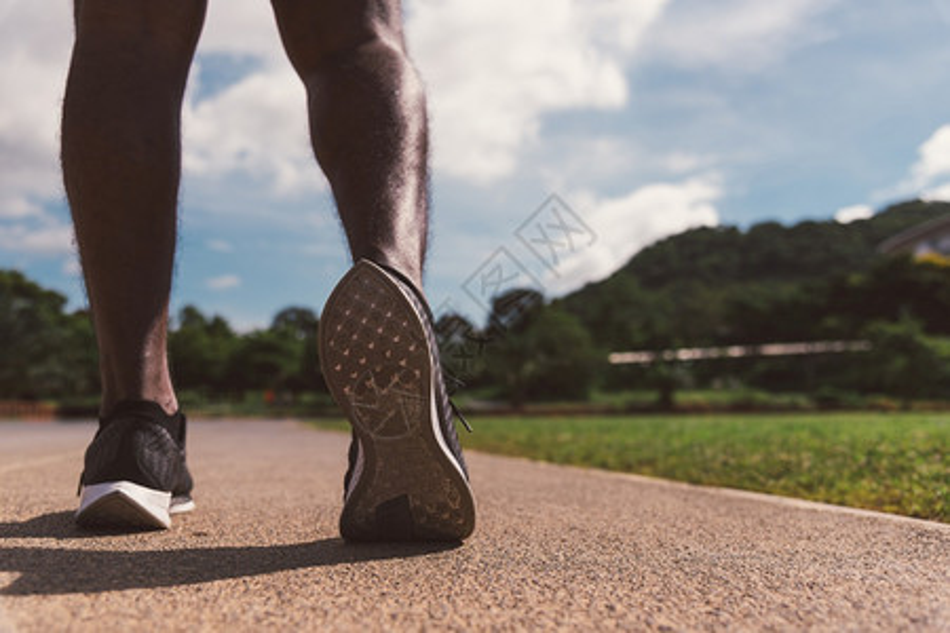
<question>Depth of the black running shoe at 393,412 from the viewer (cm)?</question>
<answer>~100.8 cm</answer>
